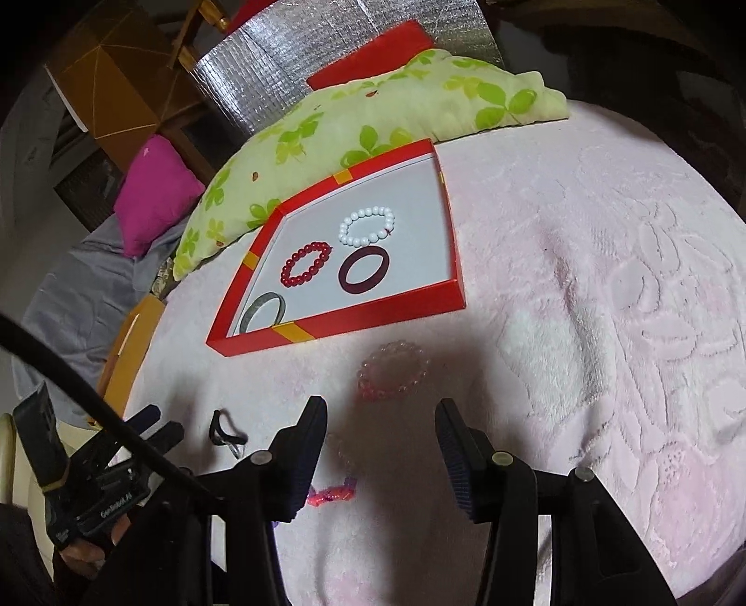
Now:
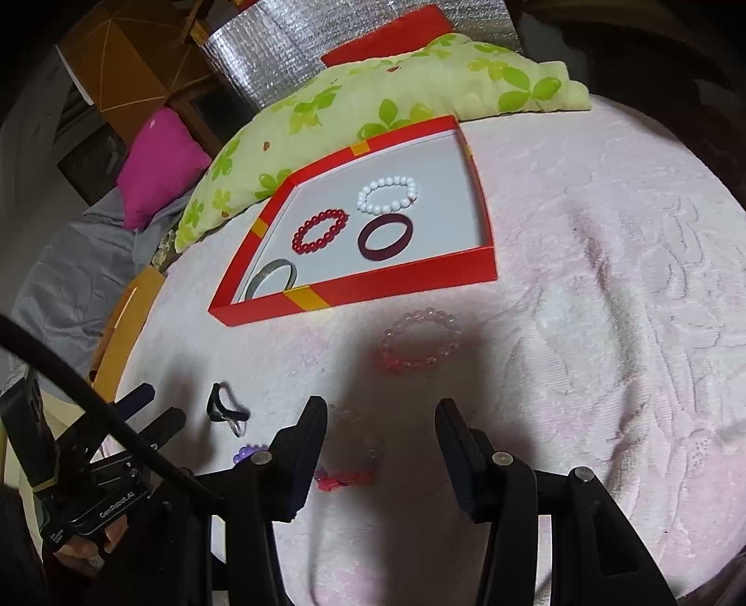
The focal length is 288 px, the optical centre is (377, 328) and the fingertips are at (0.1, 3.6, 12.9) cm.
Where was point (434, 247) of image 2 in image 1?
[407, 280]
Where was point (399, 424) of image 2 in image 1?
[376, 447]
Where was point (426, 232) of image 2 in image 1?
[401, 264]
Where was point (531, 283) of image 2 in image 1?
[497, 310]
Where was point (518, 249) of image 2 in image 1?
[488, 275]
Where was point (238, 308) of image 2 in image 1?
[233, 340]
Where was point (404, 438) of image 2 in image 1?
[381, 459]
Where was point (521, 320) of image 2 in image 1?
[486, 347]
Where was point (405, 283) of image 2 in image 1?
[380, 315]
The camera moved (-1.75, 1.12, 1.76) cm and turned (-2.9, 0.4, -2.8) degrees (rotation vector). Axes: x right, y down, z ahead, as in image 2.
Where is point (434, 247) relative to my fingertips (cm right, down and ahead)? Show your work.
In image 1: (407, 280)
Lens distortion: too large to triangulate
Depth ≈ 20.6 cm
Right of the camera ≈ 4.3 cm
Down from the camera ≈ -6.0 cm
From the fingertips = (right, down, depth) − fingertips = (4.3, -6.0, 20.6) − (0.1, 3.6, 12.9) = (4.2, -9.6, 7.7) cm
Between the fingers? no
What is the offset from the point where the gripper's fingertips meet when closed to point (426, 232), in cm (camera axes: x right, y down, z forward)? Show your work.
In image 1: (401, 264)
Lens distortion: too large to triangulate
Depth ≈ 21.8 cm
Right of the camera ≈ 3.9 cm
Down from the camera ≈ -7.6 cm
From the fingertips = (right, down, depth) − fingertips = (3.9, -7.6, 21.8) − (0.1, 3.6, 12.9) = (3.8, -11.2, 8.9) cm
Between the fingers? no
